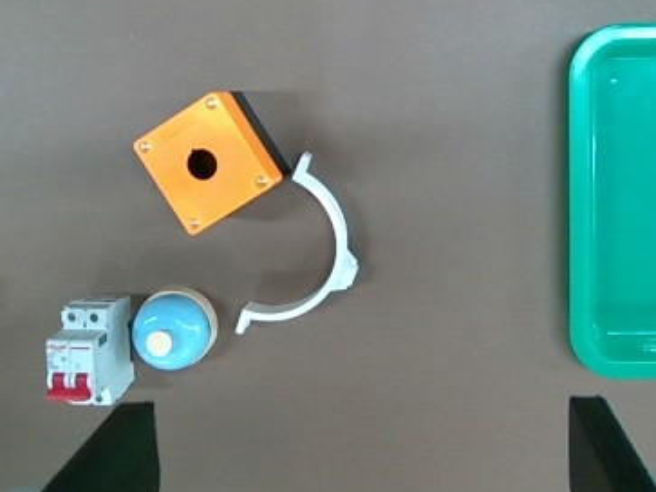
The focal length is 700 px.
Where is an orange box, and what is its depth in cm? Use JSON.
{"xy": [210, 158], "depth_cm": 49.7}
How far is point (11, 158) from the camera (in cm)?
56.1
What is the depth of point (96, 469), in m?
0.12
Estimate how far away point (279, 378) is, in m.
0.57
